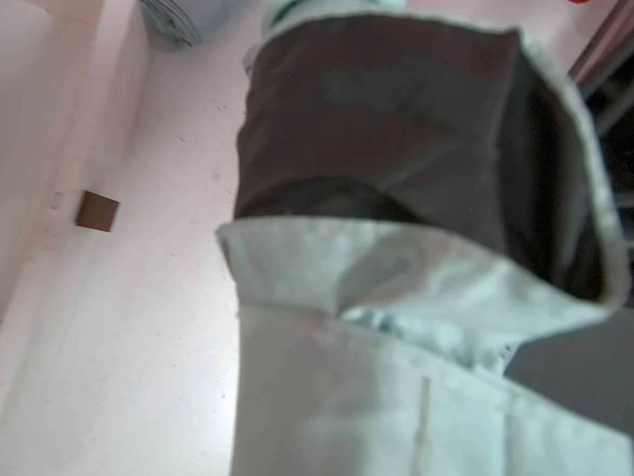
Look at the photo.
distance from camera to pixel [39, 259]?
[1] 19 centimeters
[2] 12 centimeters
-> [1] 19 centimeters
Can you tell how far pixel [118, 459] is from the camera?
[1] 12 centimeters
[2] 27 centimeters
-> [2] 27 centimeters
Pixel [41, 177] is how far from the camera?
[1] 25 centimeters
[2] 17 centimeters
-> [1] 25 centimeters
